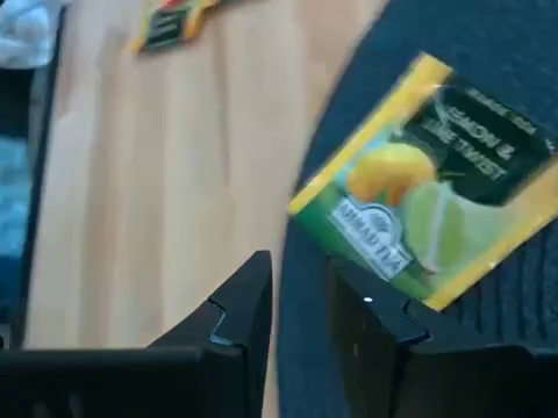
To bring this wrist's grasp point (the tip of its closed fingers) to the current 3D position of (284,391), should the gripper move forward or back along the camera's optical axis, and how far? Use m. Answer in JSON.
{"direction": "forward", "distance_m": 0.031}

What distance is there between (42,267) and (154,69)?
159 mm

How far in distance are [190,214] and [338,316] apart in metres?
0.119

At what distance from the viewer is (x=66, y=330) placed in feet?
0.746

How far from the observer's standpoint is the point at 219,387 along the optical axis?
3.7 cm

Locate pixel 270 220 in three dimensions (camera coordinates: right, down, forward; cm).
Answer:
(-0.4, 0.5, 16.4)

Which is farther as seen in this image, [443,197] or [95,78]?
[95,78]

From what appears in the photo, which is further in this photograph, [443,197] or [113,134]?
[113,134]

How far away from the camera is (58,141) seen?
290mm

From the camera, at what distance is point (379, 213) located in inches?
5.29

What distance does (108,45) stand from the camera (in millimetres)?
281

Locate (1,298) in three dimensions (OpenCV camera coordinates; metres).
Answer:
(-0.194, 0.063, 0.257)

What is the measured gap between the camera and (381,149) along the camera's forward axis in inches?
5.52

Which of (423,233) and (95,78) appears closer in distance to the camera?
(423,233)

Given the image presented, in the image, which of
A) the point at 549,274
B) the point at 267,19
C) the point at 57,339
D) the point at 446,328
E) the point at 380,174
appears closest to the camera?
the point at 446,328

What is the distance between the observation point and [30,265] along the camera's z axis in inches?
10.66

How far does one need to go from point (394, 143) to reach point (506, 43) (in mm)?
47

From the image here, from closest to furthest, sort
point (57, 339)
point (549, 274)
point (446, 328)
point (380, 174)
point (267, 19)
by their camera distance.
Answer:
point (446, 328)
point (549, 274)
point (380, 174)
point (267, 19)
point (57, 339)

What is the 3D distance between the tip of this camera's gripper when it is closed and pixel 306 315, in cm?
3.9

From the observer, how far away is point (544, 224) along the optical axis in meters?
0.109

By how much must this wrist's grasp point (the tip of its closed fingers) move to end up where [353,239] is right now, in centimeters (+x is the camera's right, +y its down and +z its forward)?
(2.0, -0.7, 2.8)

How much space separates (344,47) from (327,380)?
134 mm

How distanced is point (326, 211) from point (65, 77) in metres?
0.279

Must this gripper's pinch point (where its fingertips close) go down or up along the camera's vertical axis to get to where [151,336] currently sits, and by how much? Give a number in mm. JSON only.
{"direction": "down", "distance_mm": 45}

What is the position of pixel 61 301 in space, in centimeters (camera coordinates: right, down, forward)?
(-14.0, 5.9, 23.8)

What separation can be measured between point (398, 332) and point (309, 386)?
0.275 feet

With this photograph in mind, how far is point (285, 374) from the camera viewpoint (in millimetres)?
141
